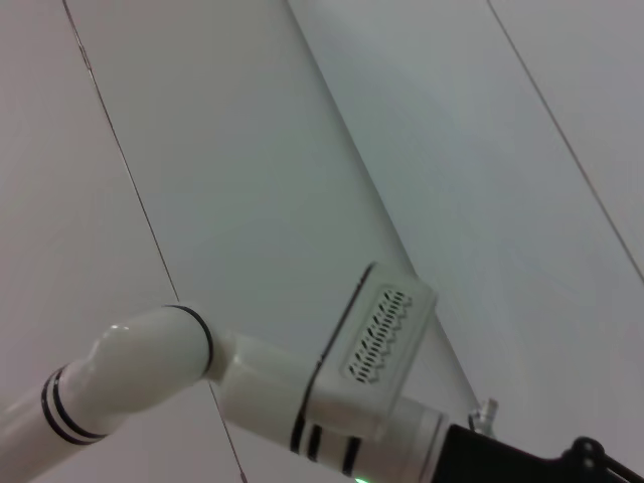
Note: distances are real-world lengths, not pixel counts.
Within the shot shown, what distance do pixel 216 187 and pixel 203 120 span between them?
0.105m

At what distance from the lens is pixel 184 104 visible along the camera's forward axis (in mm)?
910

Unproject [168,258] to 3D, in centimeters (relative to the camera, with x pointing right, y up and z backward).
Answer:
(-22.6, -2.1, -85.9)

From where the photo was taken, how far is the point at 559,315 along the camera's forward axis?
30.30 inches

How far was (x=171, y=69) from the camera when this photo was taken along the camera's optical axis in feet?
3.007

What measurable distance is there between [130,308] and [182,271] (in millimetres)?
85

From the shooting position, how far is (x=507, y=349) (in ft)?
2.684

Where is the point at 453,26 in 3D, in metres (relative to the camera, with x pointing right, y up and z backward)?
(0.158, 0.276, -0.782)

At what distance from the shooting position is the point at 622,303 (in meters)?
0.722

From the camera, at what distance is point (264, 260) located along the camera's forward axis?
2.927 feet

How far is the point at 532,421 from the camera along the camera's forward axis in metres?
0.810

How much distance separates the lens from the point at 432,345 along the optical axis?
882 mm

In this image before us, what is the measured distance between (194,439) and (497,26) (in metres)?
0.646

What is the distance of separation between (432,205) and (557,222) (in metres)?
0.173

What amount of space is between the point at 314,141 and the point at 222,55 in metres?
0.191

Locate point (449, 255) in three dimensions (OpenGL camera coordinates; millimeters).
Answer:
(168, -17, -852)

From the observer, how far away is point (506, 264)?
2.629ft

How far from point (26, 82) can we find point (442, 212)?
2.007ft
